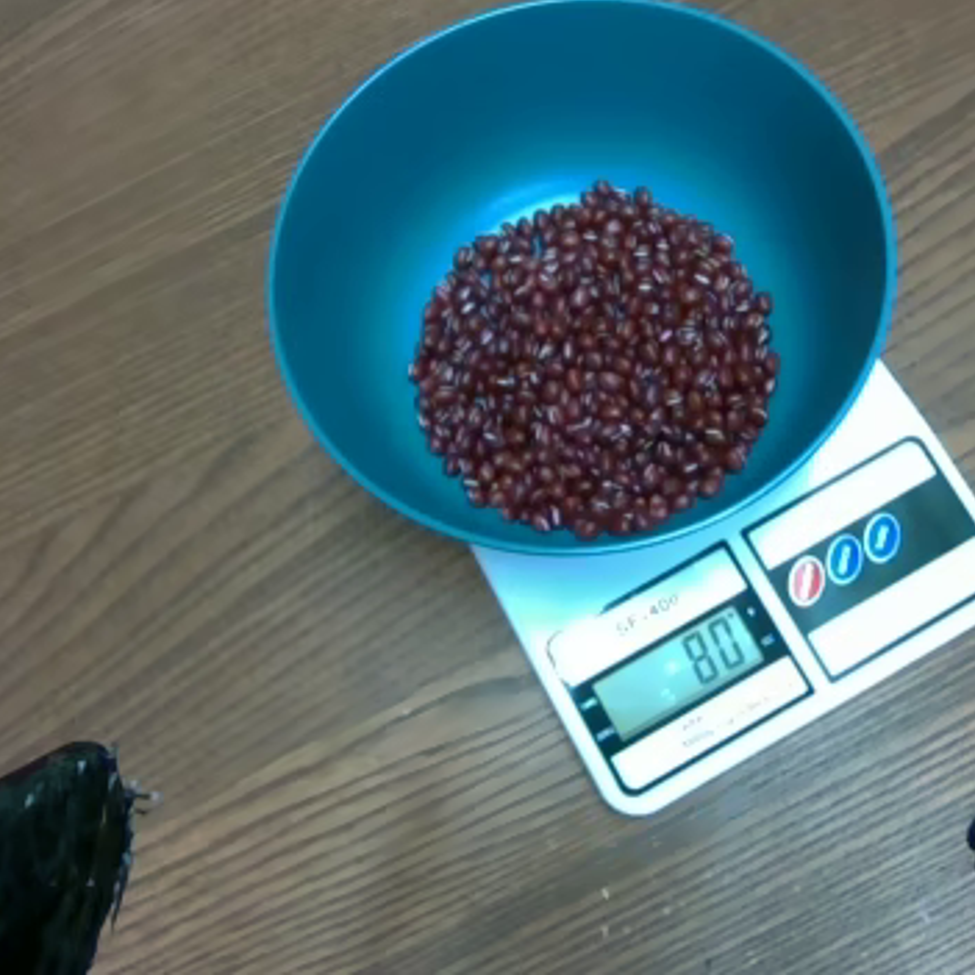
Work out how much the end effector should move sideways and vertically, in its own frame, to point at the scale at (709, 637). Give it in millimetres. Go 46 millimetres right and 101 millimetres down.
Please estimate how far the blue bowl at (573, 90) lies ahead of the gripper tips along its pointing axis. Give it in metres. Close to 0.241 metres.
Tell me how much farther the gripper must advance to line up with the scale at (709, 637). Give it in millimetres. Approximately 166 millimetres.
